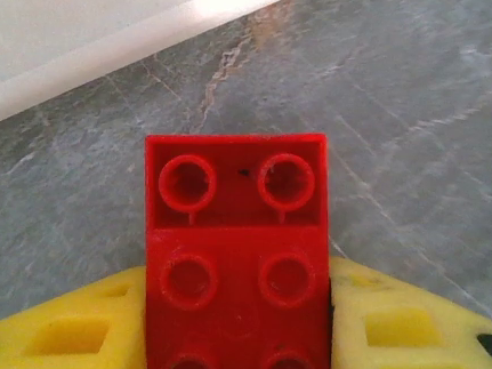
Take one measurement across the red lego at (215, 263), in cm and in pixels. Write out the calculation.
Physical size ~ 3.0 cm
Edge pixels: (147, 263), (328, 263)
Apparent size = 328 - 147 = 181 px
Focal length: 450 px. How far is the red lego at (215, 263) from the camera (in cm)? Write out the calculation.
Distance = focal length * physical size / apparent size = 450 * 3.0 / 181 = 7.5 cm
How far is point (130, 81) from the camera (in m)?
0.113
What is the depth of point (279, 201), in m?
0.074
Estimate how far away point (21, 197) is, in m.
0.112
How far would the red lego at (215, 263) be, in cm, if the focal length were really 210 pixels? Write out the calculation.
Distance = focal length * physical size / apparent size = 210 * 3.0 / 181 = 3.5 cm
